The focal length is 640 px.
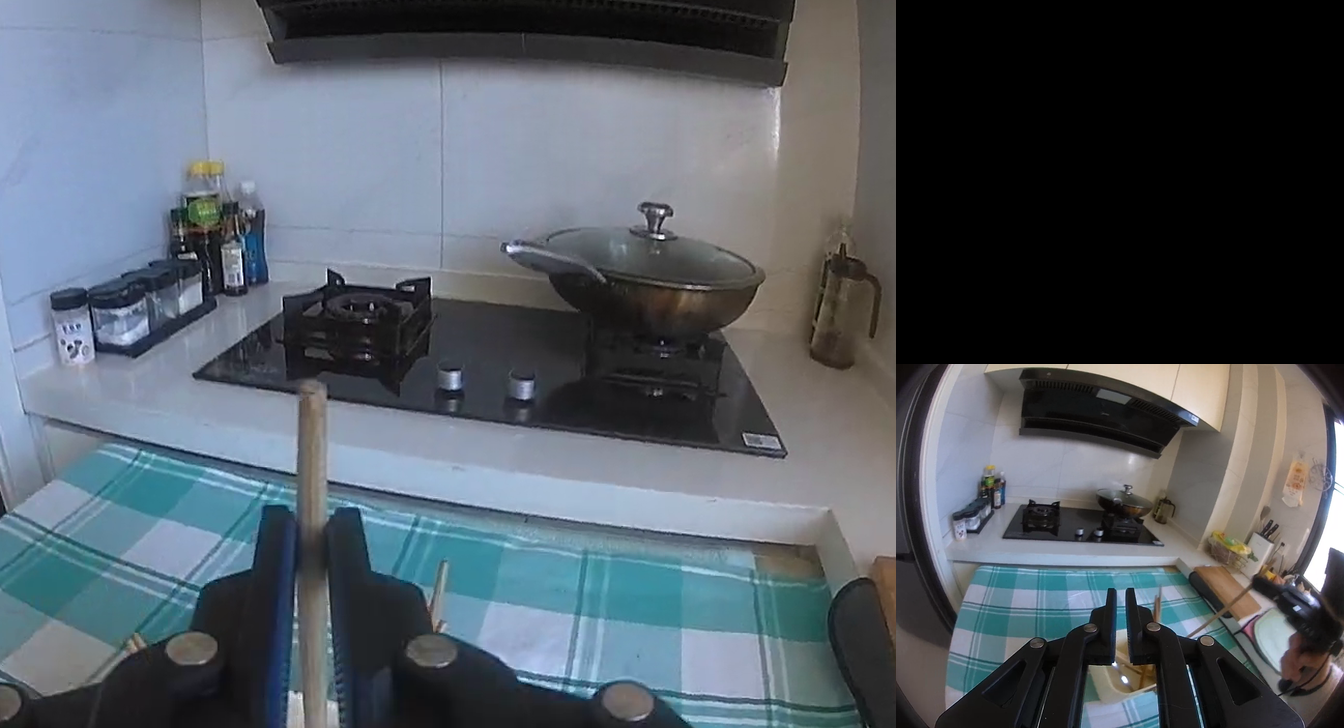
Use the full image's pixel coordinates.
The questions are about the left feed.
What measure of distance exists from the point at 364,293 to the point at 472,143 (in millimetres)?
351

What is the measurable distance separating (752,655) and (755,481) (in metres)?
0.21

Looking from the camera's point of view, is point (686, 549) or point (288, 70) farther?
point (288, 70)

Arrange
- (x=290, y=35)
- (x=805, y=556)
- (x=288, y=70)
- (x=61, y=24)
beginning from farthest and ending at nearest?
1. (x=288, y=70)
2. (x=290, y=35)
3. (x=61, y=24)
4. (x=805, y=556)

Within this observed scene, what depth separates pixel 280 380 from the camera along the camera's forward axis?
0.79 m

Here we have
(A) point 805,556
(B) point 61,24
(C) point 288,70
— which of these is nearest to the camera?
(A) point 805,556

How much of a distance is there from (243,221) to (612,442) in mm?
790

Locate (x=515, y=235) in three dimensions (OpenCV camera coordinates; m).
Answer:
(0.129, -0.230, 1.139)

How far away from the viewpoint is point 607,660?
47.6 cm

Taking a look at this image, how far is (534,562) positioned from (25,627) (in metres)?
0.47

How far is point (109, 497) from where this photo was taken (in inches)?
24.52

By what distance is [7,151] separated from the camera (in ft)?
2.19

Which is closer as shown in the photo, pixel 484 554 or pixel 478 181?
pixel 484 554

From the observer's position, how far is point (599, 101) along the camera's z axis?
1.02 m

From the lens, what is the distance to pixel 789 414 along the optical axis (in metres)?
0.77

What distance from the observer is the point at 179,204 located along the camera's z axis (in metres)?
1.10

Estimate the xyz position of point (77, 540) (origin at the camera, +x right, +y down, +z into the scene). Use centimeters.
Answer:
(-36.7, 18.5, 54.7)

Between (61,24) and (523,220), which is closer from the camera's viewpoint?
(61,24)

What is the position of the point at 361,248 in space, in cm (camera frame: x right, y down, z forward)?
(-16.4, -22.2, 120.0)

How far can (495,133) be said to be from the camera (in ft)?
3.53

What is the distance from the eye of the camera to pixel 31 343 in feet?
2.50

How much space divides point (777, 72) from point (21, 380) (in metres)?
1.26

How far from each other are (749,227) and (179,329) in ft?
3.30
